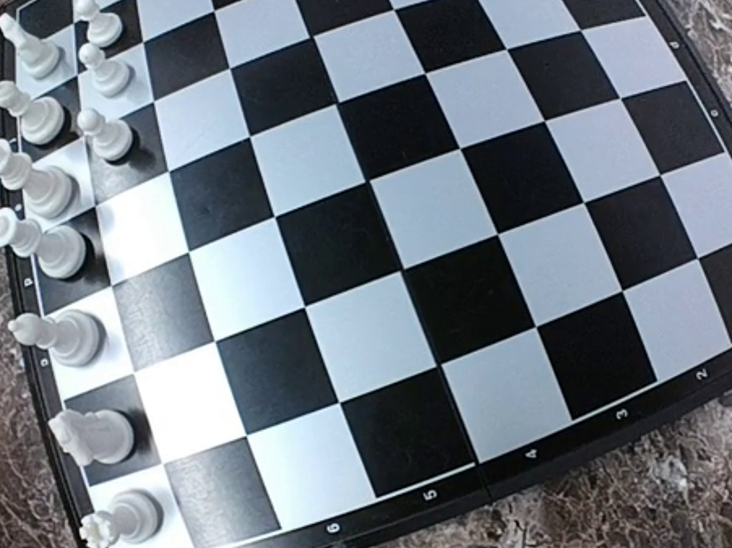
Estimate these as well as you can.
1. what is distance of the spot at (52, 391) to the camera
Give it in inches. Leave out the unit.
6.9
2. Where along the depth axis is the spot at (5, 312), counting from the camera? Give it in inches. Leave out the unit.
7.9
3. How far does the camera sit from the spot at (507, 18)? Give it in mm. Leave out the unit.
188
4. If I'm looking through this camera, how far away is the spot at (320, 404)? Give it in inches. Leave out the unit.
6.6
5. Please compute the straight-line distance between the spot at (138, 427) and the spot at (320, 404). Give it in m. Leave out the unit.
0.063
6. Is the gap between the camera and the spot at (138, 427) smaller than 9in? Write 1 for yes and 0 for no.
1
